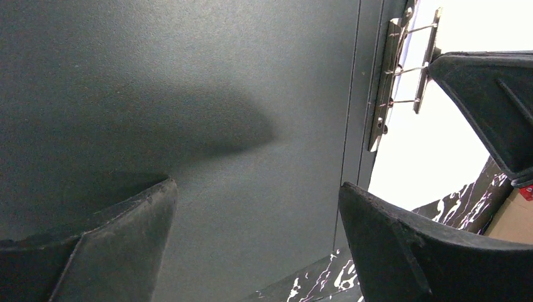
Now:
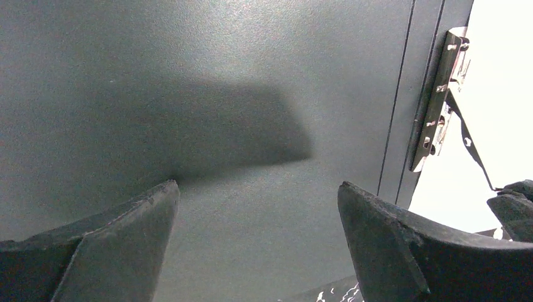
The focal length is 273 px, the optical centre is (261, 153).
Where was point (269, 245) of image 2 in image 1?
[245, 234]
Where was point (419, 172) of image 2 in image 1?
[375, 151]
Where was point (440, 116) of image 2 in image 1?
[389, 98]
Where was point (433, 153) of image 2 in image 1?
[386, 132]
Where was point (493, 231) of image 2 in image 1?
[437, 202]
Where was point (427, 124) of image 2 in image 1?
[379, 106]
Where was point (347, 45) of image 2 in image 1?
[307, 33]
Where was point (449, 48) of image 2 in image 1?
[391, 36]
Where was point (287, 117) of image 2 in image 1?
[256, 103]
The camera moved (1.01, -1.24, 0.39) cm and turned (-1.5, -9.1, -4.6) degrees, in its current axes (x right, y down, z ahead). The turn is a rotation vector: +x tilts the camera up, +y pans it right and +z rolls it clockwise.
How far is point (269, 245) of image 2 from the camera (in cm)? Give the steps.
Match in image 1: (245, 234)
Lens distortion: small
With the camera's turn undone = (245, 234) rotated by (1.5, 9.1, 4.6) degrees = (282, 227)
Shift in y = 227 - 245 = -18 px
Pixels from centre = 227 - 153 = 74 px
Depth = (focal length * move down - pixels from centre * move ahead) / shift = (273 * (-1.24) - 74 * 0.39) / (-18) = (-338.52 - 28.86) / (-18) = -367.38 / (-18) = 20.4 cm
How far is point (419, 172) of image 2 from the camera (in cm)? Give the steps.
Match in image 1: (375, 151)
Lens distortion: small
With the camera's turn undone = (375, 151) rotated by (1.5, 9.1, 4.6) degrees = (430, 155)
Shift in y = 155 - 172 = -17 px
Pixels from centre = 155 - 153 = 2 px
Depth = (focal length * move down - pixels from centre * move ahead) / shift = (273 * (-1.24) - 2 * 0.39) / (-17) = (-338.52 - 0.78) / (-17) = -339.3 / (-17) = 20.0 cm
